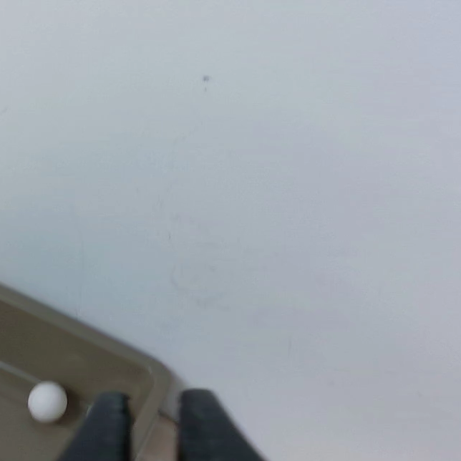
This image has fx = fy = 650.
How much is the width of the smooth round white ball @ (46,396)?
~4.0 cm.
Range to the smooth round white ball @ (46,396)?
~66.9 cm.
